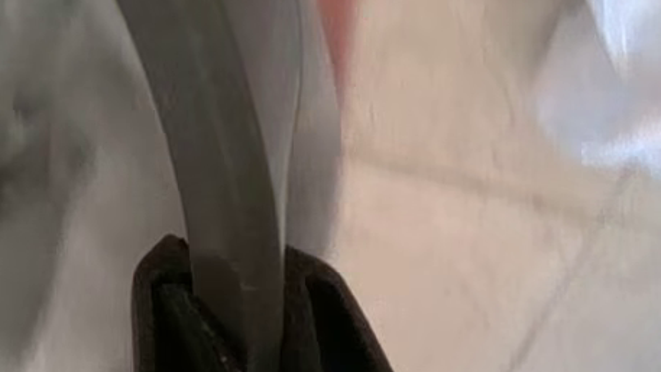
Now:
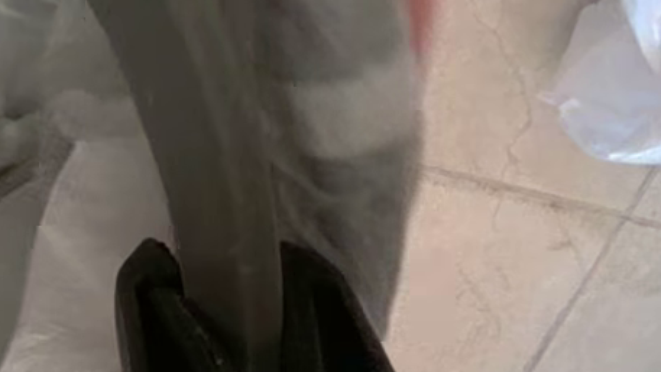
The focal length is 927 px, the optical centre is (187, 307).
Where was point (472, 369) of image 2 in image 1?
[460, 363]
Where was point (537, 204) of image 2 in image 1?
[521, 204]
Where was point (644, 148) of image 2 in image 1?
[615, 148]
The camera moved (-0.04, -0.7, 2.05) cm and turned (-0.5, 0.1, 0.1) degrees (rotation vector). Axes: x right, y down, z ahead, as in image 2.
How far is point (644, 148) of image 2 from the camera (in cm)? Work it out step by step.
In image 1: (615, 148)
Lens distortion: small
Without the rotation = (615, 148) rotated by (0.5, -0.1, -0.1) degrees = (613, 139)
Parallax in x = 613 - 644 = -31 px
Pixels from centre = 613 - 187 = 426 px
Depth = (focal length * move right - pixels from centre * move ahead) / parallax = (927 * (-0.04) - 426 * 2.05) / (-31) = (-37.08 - 873.3) / (-31) = -910.38 / (-31) = 29.4 cm
